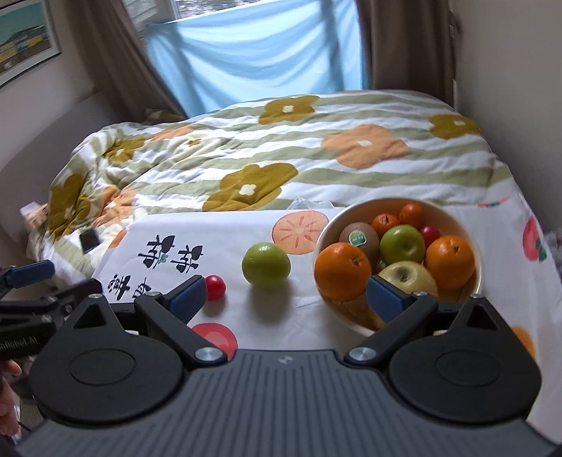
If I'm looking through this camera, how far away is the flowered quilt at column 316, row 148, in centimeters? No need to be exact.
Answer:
Somewhere near 86 centimeters.
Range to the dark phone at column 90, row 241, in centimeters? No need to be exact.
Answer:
Its depth is about 77 centimeters.
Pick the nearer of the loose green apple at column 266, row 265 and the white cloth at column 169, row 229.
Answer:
Pretty sure it's the loose green apple.
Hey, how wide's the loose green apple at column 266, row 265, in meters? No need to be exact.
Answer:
Around 0.06 meters across.
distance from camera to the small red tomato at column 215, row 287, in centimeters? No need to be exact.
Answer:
It's about 30 centimeters away.
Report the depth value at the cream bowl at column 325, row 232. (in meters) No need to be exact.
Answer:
The depth is 0.31 meters.
